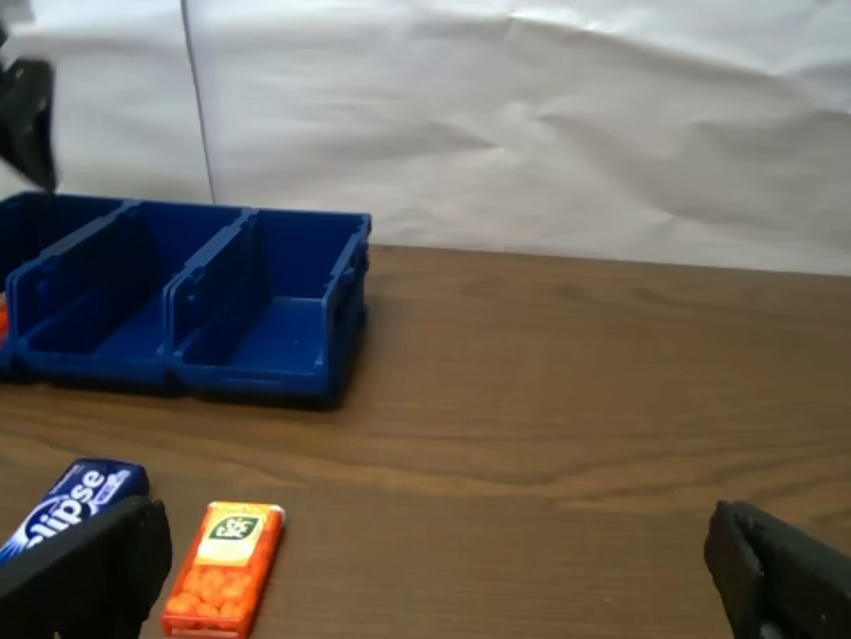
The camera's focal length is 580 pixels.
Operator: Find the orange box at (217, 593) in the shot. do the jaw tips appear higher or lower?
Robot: The jaw tips are higher in the shot.
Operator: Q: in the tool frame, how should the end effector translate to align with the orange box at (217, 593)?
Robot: 0.100 meters left and 0.147 meters down in the gripper frame.
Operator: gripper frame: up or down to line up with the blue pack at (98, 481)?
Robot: To aim directly at the blue pack at (98, 481), the end effector must shift, in its own frame, down.
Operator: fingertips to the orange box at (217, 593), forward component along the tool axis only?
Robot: 0.090 meters forward.
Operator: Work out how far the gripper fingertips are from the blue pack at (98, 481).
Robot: 0.258 meters in a straight line.
